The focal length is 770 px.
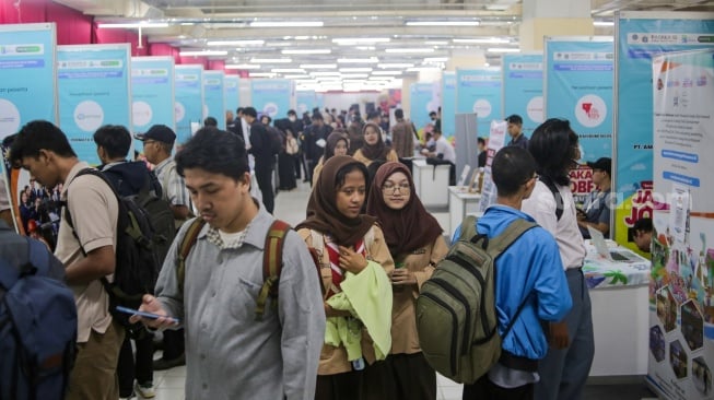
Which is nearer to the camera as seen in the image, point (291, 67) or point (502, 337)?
point (502, 337)

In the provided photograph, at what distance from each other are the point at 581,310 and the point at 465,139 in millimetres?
6432

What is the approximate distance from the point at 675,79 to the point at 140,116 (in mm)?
6517

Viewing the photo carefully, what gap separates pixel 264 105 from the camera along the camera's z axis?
1844 cm

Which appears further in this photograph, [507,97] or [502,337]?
[507,97]

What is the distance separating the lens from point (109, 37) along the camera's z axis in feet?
47.8

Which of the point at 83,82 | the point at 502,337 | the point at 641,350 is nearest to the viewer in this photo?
the point at 502,337

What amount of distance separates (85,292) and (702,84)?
282 cm

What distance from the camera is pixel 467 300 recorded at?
2.60 meters

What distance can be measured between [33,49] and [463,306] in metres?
4.08

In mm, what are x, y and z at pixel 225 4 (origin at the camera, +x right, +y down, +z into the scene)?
(-2428, -3612, 14297)

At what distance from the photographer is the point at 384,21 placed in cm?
1417

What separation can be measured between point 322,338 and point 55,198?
111 inches

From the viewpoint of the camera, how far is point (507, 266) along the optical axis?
2658mm

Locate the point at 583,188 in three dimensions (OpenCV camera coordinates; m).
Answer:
(1.82, -0.09, 6.22)

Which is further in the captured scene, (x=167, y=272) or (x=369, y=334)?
(x=369, y=334)

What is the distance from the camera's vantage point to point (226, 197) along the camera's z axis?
1960mm

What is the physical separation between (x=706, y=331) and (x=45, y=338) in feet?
9.79

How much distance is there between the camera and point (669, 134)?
391 cm

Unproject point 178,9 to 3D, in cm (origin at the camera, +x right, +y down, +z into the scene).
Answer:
(-349, -374, 1514)

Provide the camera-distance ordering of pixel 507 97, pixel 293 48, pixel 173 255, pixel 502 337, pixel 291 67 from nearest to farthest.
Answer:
pixel 173 255 < pixel 502 337 < pixel 507 97 < pixel 293 48 < pixel 291 67

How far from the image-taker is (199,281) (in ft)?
6.63

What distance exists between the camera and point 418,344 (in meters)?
3.10
